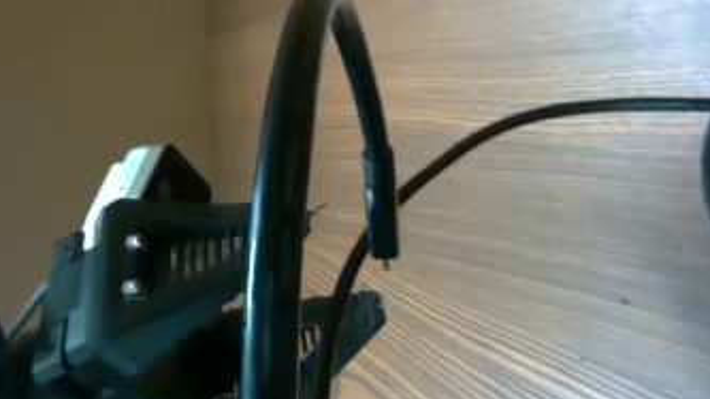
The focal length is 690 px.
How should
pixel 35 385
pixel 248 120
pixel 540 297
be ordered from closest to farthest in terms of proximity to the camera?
pixel 35 385
pixel 540 297
pixel 248 120

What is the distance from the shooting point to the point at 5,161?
2.622ft

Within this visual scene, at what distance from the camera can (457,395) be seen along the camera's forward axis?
0.510 meters

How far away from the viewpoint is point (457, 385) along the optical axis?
1.669 feet

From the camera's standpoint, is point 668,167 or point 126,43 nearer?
point 668,167

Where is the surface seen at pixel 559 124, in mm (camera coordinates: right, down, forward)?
(114, -42, 407)

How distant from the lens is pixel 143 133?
34.24 inches

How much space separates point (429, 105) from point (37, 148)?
54.2 centimetres

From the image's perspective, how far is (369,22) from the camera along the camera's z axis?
0.563 meters

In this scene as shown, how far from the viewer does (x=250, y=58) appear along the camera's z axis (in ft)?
2.543

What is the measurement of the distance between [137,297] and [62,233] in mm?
692

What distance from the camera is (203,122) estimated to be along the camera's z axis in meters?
0.904

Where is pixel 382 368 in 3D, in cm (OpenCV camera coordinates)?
(2.1, 14.1, 59.1)

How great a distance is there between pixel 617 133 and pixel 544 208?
66 mm

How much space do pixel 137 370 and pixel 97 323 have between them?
0.068 ft

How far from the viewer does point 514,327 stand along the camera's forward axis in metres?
0.454

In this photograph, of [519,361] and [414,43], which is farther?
[414,43]

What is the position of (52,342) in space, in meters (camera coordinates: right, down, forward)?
(-0.103, 0.049, 0.225)

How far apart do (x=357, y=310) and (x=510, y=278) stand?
7.85 inches

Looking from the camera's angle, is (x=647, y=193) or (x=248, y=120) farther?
(x=248, y=120)

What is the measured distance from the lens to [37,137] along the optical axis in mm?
811

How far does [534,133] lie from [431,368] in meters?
0.203

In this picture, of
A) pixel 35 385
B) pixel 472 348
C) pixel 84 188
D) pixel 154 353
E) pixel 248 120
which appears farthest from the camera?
pixel 84 188
